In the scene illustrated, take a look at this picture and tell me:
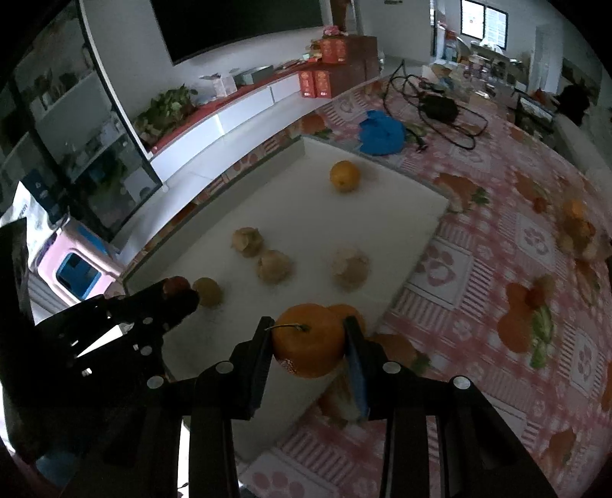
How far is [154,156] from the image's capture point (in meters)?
1.06

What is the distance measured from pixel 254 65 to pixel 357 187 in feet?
6.80

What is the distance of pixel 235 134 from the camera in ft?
4.79

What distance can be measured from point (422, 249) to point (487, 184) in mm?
200

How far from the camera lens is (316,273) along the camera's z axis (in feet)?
0.67

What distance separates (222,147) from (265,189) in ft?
4.63

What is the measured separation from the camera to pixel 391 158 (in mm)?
287

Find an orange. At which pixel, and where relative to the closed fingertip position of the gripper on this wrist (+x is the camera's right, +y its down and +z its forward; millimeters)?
(308,345), offset (-1, -2, -34)

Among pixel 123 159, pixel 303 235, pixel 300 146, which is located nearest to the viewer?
pixel 303 235

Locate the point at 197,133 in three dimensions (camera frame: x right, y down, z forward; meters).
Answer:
(-0.706, -0.823, 1.233)

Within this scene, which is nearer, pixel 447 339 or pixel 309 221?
pixel 447 339

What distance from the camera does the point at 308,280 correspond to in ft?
0.66

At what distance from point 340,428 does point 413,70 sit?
149.98 inches

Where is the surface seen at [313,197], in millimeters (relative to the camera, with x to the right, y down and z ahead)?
(6, -71, 255)

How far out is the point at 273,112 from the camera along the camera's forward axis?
1.58 m

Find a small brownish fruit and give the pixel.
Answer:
[207, 291]

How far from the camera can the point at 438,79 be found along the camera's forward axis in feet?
2.10

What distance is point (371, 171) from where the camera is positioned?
24.8 cm

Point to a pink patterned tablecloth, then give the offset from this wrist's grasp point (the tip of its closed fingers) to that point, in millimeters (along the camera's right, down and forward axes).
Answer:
[497,238], offset (211, -63, 71)

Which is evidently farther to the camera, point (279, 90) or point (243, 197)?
point (279, 90)
